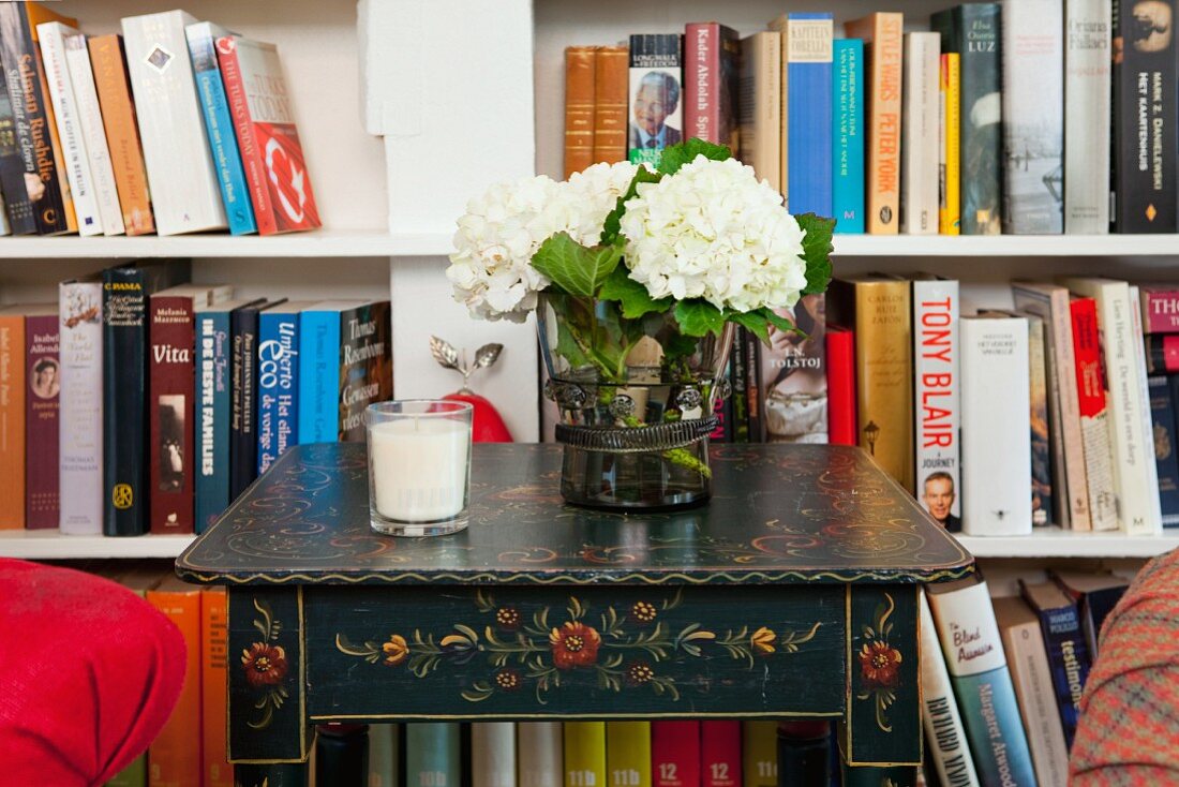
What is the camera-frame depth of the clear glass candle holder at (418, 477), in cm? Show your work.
Opposite edges: (418, 399), (418, 536)
Physical size across the view ~ 10.3 cm
Apparent size = 536 - 399 = 137 px
Focal length ~ 1330 px
Depth = focal length * physical size / apparent size = 1330 * 10.3 / 137 = 100.0 cm
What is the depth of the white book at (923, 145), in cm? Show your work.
Opposite edges: (924, 31), (918, 235)
Physical size across the view ~ 22.7 cm
Apparent size = sqrt((924 - 918)**2 + (235 - 31)**2) = 204 px
Depth = focal length * physical size / apparent size = 1330 * 22.7 / 204 = 148.0 cm
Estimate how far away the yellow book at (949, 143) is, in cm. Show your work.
Opposite edges: (951, 52), (949, 235)
Physical size across the view ~ 20.5 cm
Apparent size = sqrt((951 - 949)**2 + (235 - 52)**2) = 183 px
Depth = focal length * physical size / apparent size = 1330 * 20.5 / 183 = 149.0 cm
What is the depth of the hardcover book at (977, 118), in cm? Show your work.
Opposite edges: (966, 4), (966, 234)
Physical size across the view ~ 25.5 cm
Apparent size = 234 - 4 = 230 px
Depth = focal length * physical size / apparent size = 1330 * 25.5 / 230 = 147.5 cm
